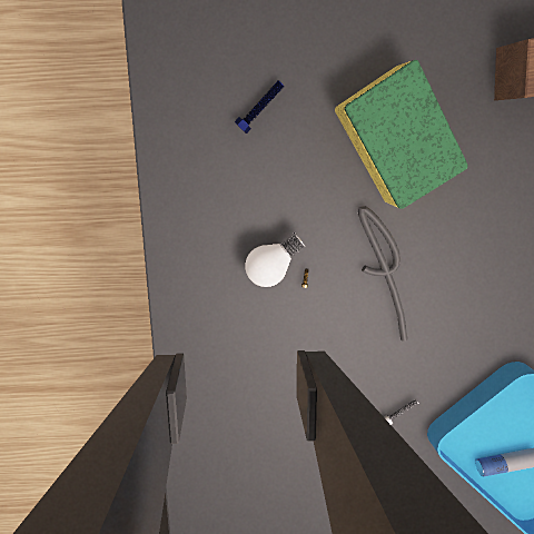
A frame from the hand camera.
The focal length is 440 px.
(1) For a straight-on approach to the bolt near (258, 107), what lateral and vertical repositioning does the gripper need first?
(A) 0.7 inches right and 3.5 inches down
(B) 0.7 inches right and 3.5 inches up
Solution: B
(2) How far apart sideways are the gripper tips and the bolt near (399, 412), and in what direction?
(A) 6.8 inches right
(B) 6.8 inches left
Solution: A
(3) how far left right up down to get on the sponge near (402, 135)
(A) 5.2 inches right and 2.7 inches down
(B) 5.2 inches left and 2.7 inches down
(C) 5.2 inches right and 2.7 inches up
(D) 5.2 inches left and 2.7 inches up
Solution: C
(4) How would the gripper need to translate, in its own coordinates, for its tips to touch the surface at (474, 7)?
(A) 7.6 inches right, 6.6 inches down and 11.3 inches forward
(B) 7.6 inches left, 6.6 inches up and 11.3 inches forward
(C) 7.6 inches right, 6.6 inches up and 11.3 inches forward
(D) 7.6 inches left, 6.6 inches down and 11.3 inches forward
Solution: C
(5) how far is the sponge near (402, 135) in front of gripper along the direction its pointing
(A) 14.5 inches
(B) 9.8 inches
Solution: B
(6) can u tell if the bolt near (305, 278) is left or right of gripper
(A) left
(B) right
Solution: B
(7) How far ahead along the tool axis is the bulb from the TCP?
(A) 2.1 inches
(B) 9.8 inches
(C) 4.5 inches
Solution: B
